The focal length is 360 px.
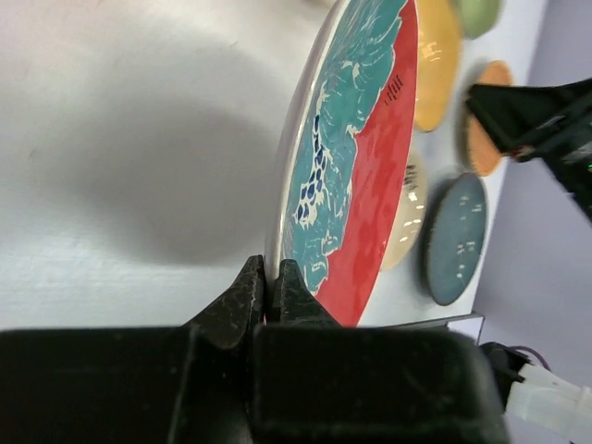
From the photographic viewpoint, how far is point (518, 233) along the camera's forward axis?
752 mm

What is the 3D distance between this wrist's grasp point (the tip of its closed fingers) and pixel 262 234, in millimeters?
175

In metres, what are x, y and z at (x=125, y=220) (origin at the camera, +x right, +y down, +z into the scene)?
(-0.109, -0.003, 0.240)

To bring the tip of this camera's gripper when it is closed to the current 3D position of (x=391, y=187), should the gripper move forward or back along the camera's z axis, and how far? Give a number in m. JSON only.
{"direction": "forward", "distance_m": 0.104}

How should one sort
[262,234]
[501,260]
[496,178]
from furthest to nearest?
1. [501,260]
2. [496,178]
3. [262,234]

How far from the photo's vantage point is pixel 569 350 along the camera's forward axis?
0.679 metres

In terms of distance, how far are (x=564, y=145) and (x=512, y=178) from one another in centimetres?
44.5

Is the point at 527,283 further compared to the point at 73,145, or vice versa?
the point at 527,283

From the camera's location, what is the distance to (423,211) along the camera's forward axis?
1.586 ft

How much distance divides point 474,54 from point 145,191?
0.527 metres

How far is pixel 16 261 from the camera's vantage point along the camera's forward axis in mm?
203

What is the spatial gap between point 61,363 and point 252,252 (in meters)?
0.288

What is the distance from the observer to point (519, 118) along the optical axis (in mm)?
370

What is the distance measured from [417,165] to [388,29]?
0.298 m

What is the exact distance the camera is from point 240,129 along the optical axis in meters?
0.287

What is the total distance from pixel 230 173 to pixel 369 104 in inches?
4.99

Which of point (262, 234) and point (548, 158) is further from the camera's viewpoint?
point (548, 158)

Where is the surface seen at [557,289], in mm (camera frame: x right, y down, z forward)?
(522, 125, 699)

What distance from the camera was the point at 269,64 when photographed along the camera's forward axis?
294 millimetres

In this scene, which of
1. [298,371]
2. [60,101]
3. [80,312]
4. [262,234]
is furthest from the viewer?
[262,234]

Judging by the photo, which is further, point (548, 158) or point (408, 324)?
point (408, 324)

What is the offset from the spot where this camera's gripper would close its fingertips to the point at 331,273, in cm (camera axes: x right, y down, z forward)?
(3.2, 1.3, 7.5)

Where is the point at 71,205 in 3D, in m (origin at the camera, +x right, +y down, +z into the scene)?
(-0.131, -0.012, 0.217)

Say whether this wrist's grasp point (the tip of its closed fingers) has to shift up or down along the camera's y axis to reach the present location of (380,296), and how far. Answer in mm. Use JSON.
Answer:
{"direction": "down", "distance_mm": 78}

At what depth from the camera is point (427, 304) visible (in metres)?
0.592

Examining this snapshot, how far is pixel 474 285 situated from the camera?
0.735 meters

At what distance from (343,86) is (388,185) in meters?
0.095
